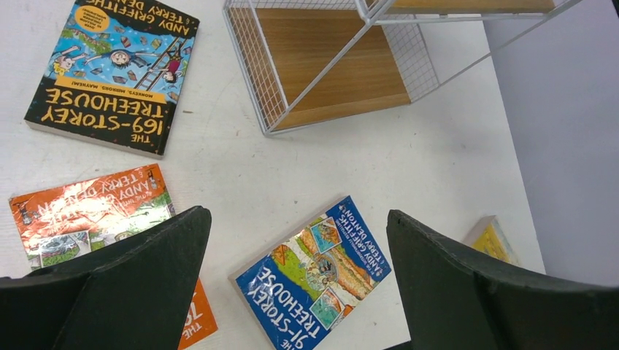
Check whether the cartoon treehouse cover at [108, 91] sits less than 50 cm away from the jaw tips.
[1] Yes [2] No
[1] Yes
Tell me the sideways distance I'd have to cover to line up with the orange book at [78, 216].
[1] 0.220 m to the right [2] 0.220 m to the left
[2] 0.220 m to the left
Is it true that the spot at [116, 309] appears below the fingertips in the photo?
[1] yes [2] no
[1] yes
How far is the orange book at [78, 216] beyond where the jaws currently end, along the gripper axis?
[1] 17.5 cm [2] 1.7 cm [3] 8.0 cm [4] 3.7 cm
[3] 8.0 cm
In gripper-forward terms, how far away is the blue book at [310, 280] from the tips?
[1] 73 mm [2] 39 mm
[1] 73 mm
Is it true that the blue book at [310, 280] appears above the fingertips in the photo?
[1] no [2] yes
[1] no
